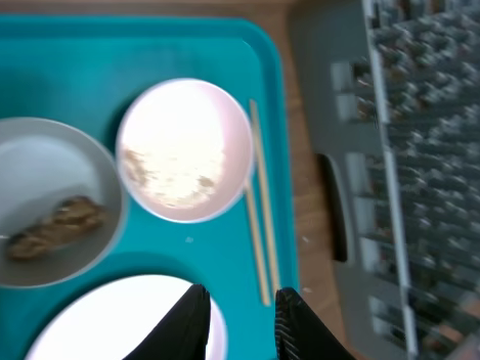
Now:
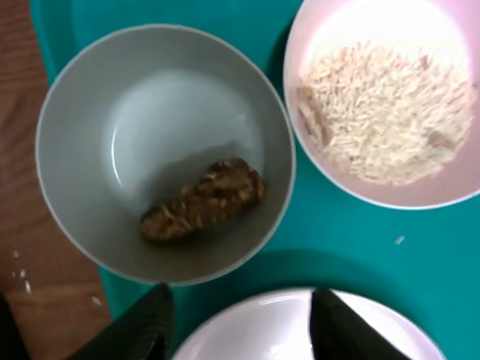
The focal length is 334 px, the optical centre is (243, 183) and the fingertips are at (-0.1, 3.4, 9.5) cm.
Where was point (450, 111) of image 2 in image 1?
[212, 166]
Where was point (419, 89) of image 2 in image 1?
[196, 153]
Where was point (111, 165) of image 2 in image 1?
out of view
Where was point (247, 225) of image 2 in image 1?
[93, 240]
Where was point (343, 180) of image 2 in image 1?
[154, 209]
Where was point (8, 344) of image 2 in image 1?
out of view
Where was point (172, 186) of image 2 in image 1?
[30, 218]
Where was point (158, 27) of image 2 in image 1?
[22, 119]
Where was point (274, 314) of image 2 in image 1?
[113, 294]
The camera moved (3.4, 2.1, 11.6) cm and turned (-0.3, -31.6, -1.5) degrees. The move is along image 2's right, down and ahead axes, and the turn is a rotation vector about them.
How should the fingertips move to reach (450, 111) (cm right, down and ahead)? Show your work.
Same point in image 1: (212, 166)
Lens distortion: small
Without the rotation = (212, 166) rotated by (0.3, 31.6, 1.5) degrees = (409, 164)
Parallax in y = 164 - 111 = 53 px
Pixels from centre = 164 - 183 = -19 px
Depth = (focal length * move down - pixels from centre * move ahead) / parallax = (334 * 2.1 - (-19) * 11.6) / 53 = (701.4 - (-220.4)) / 53 = 921.8 / 53 = 17.4 cm
Right of the camera = (x - centre x) * depth / focal length = (450 - 243) * 17.4 / 334 = 10.8 cm
Down from the camera = (y - centre y) * depth / focal length = (111 - 183) * 17.4 / 334 = -3.8 cm
Offset = (right, down, depth) - fingertips = (10.8, -3.8, 17.4) - (-0.1, 3.4, 9.5) = (10.9, -7.2, 7.9) cm
Is that point where the fingertips would close? no
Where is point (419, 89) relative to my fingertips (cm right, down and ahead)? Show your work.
Same point in image 1: (196, 153)
Lens distortion: small
Without the rotation = (196, 153) rotated by (0.3, 31.6, 1.5) degrees = (390, 150)
Parallax in y = 150 - 89 = 61 px
Pixels from centre = 150 - 183 = -33 px
Depth = (focal length * move down - pixels from centre * move ahead) / parallax = (334 * 2.1 - (-33) * 11.6) / 61 = (701.4 - (-382.8)) / 61 = 1084.2 / 61 = 17.8 cm
Right of the camera = (x - centre x) * depth / focal length = (419 - 243) * 17.8 / 334 = 9.4 cm
Down from the camera = (y - centre y) * depth / focal length = (89 - 183) * 17.8 / 334 = -5.0 cm
Offset = (right, down, depth) - fingertips = (9.4, -5.0, 17.8) - (-0.1, 3.4, 9.5) = (9.5, -8.4, 8.3) cm
Is that point where the fingertips would close? no
